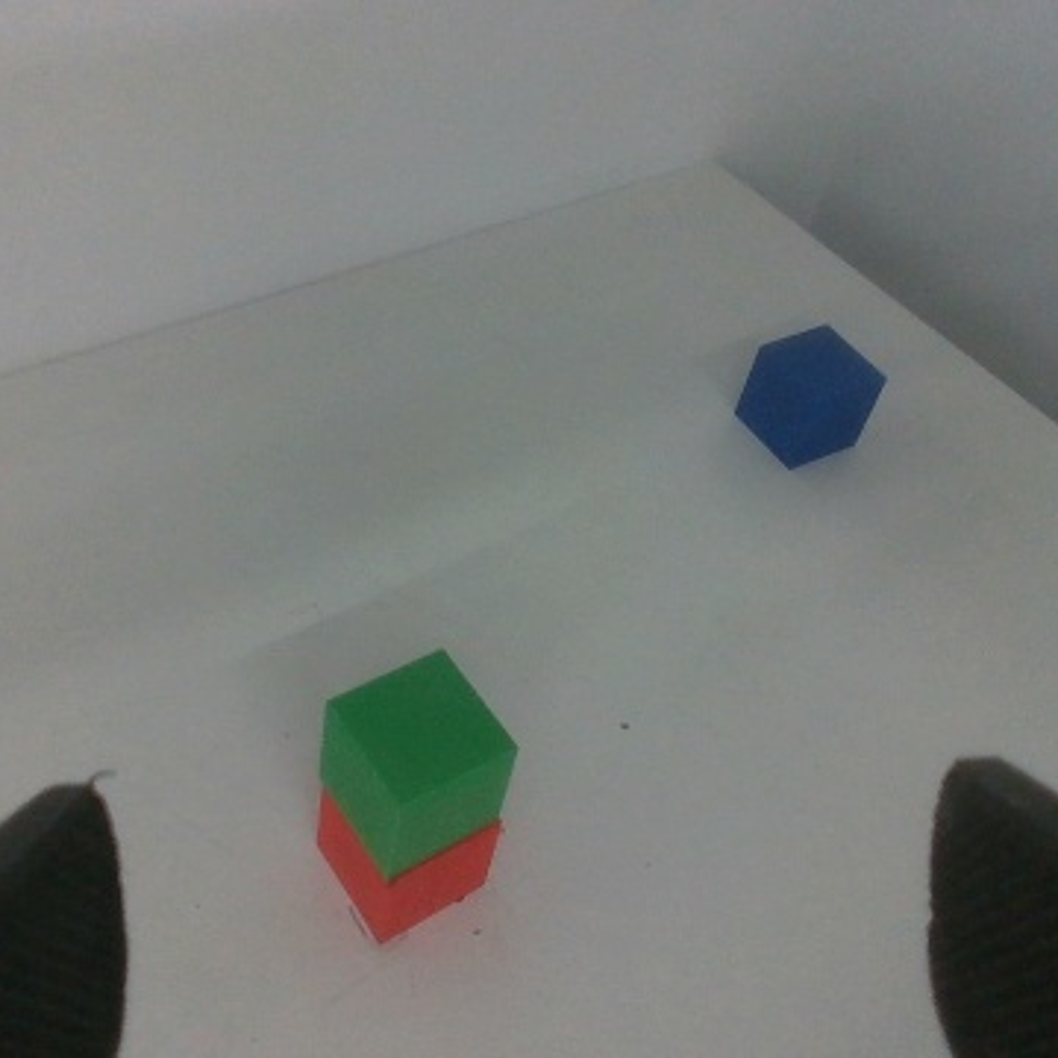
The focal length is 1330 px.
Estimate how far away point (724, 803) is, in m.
0.56
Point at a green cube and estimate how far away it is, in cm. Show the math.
Pixel: (418, 747)
Edge pixels: (373, 683), (460, 836)
Size in the image = √((460 - 373)² + (836 - 683)²) = 176 px
Physical size ≈ 6.3 cm
Depth = focal length × physical size / size in the image = 1330 × 6.3 / 176 = 47.6 cm
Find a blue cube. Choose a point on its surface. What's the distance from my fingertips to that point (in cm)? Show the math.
Where the fingertips would meet: at (538, 855), depth ≈ 11.9 cm
Blue cube: at (812, 392), depth ≈ 68.8 cm
Forward = object depth - fingertip depth = 68.8 - 11.9 = 56.9 cm
Right of the fingertips ≈ 16.0 cm
Down from the fingertips ≈ -10.3 cm
Total distance = √(forward² + right² + down²) = √(56.9² + 16.0² + (-10.3)²) = 60.0 cm
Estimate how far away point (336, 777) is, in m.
0.48
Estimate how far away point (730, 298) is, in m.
0.78
